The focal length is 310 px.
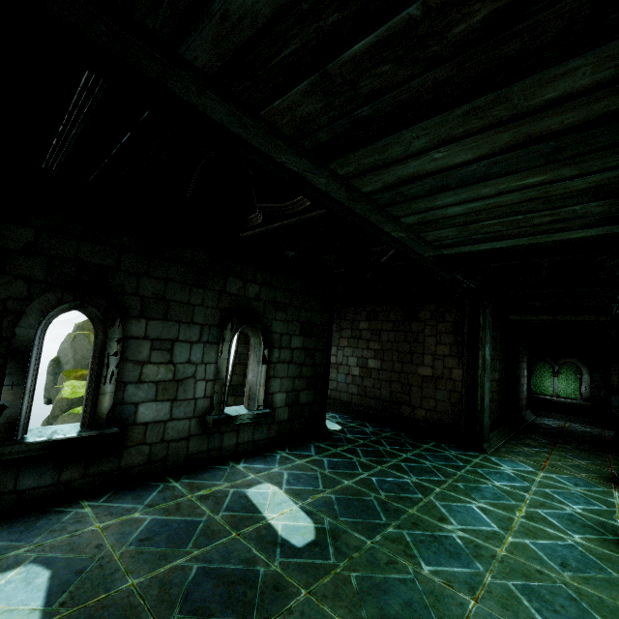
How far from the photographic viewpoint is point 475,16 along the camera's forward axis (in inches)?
66.2

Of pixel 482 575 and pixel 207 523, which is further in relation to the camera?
pixel 207 523

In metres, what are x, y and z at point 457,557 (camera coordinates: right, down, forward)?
(1.89, 3.15, 3.94)

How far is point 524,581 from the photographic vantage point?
3605 mm

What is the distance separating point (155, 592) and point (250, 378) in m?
4.20

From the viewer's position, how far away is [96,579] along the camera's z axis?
311cm

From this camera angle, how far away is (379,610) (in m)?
3.03

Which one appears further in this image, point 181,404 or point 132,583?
point 181,404

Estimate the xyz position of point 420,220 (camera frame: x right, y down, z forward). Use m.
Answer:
(1.54, -1.25, 4.31)

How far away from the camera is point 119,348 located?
5016 mm

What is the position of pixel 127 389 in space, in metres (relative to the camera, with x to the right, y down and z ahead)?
(-3.00, 1.31, 5.09)

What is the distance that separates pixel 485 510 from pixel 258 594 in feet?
13.5

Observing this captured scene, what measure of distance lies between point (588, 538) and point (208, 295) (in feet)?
24.2

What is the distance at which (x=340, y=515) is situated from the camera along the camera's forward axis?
4.66 meters

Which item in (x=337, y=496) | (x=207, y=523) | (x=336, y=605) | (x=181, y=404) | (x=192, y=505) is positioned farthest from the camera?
(x=181, y=404)

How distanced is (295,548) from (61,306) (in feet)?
14.9

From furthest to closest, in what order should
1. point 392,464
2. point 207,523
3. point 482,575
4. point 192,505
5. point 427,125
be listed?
point 392,464 → point 192,505 → point 207,523 → point 482,575 → point 427,125

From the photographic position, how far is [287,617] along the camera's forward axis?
2.87 m

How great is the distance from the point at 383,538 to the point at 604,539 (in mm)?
3483

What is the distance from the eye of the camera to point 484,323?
909cm

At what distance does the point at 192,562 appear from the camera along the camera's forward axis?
346cm

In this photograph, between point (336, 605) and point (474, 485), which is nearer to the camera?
point (336, 605)

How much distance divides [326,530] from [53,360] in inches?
1008
